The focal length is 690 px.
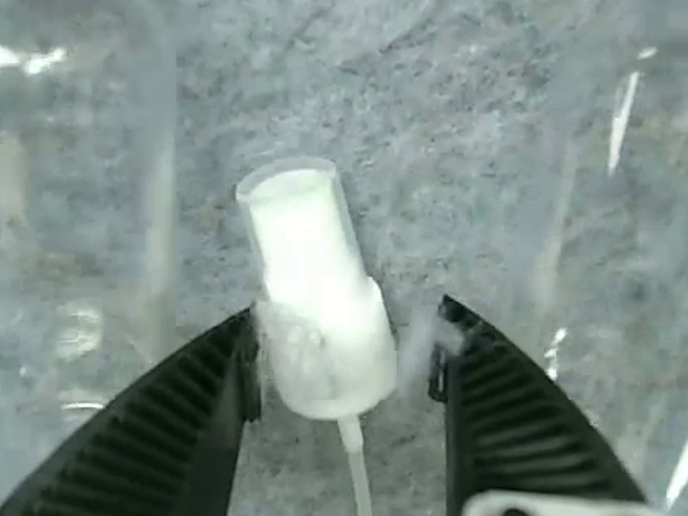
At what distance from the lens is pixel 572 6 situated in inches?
4.35

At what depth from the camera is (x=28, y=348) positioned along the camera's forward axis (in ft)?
0.459

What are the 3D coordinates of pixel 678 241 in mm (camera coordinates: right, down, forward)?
(62, -3, 134)

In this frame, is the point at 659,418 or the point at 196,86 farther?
the point at 659,418

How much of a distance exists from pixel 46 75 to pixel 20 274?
4.1 centimetres

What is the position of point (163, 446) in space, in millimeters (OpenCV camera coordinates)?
(-25, 27, 97)

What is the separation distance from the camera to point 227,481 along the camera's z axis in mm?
114

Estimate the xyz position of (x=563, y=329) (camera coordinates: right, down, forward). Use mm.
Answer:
(44, 14, 144)

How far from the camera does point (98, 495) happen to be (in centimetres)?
8.7

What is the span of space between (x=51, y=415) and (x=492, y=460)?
0.102m

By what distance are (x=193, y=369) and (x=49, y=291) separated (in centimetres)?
4.0

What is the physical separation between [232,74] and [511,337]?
7.7 centimetres

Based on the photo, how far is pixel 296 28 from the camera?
11.0 centimetres

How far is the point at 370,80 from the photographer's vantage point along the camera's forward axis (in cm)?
11.4

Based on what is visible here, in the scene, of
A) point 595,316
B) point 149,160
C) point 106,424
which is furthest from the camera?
point 595,316

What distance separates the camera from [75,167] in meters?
0.120

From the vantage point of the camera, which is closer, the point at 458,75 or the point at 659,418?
the point at 458,75

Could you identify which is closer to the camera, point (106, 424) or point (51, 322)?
point (106, 424)

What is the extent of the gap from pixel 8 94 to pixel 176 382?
0.184 ft

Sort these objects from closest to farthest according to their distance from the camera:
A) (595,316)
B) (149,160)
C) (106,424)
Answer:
1. (106,424)
2. (149,160)
3. (595,316)

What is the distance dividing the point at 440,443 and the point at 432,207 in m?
0.060

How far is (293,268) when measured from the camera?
11.5 cm

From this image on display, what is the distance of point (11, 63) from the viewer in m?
0.110
